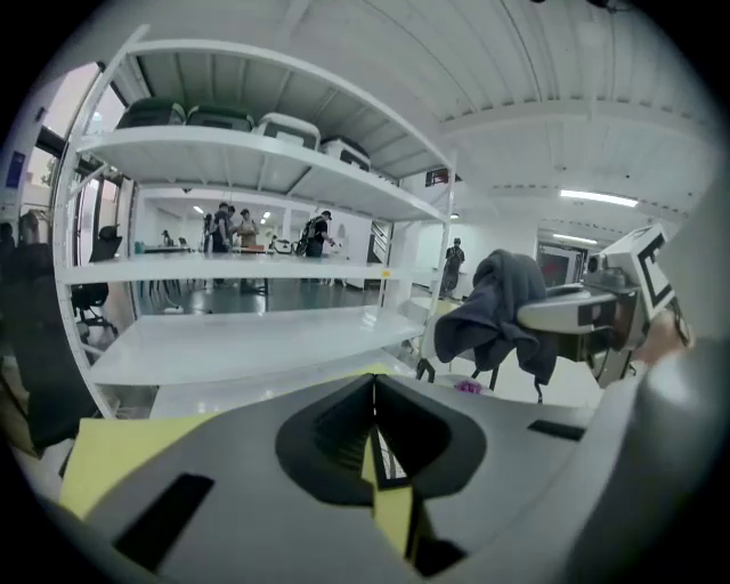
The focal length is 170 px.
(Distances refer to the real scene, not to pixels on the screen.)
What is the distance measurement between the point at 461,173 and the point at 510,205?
220.5 cm

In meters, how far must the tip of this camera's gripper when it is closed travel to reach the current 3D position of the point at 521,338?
0.15

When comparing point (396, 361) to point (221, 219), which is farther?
point (221, 219)

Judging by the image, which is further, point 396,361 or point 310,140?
point 396,361

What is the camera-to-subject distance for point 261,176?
0.69 m

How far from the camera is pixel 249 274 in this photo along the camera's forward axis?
51.0 cm

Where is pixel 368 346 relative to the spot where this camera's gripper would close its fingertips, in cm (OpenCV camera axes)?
(0.2, 25.2, 82.5)

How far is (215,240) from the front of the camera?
251.4cm

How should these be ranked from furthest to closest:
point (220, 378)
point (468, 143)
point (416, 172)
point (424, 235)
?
1. point (424, 235)
2. point (468, 143)
3. point (416, 172)
4. point (220, 378)

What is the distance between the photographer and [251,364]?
1.905ft

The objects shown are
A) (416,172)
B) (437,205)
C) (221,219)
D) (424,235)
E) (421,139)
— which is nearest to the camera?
(421,139)

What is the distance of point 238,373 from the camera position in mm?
529

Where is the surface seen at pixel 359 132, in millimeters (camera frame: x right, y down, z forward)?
(-46, -1001, 857)

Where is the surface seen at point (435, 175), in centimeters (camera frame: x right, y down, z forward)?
(184.2, -317.0, 398.6)

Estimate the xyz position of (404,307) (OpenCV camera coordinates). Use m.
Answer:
(0.391, 0.168, 1.788)

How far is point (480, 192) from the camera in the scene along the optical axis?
8.795 ft

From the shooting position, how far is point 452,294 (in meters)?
4.59

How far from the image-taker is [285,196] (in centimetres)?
99.3

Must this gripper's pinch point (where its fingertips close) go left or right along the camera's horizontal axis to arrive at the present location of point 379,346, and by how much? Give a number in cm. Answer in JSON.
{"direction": "right", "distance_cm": 6.3}

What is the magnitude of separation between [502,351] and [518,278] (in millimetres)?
85

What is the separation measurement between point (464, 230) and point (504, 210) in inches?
48.03

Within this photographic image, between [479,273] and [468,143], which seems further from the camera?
[468,143]

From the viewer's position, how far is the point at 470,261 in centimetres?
433.5

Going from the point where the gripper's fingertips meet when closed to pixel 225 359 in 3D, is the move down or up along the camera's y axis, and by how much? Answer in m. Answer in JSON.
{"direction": "down", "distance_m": 0.225}

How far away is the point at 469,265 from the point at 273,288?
4.95m

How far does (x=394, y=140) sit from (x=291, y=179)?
70.4cm

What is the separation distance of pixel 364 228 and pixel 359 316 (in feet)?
9.48
